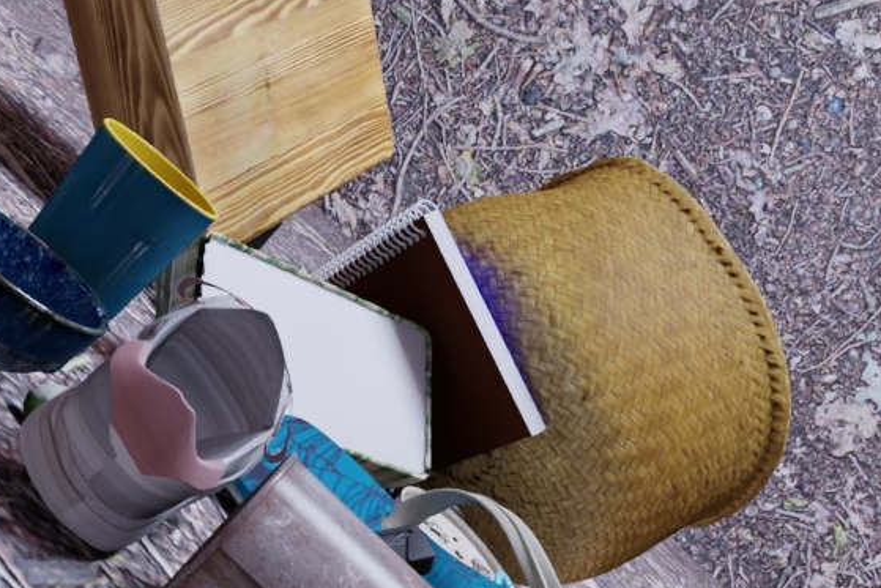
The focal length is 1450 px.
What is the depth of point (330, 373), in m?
0.893
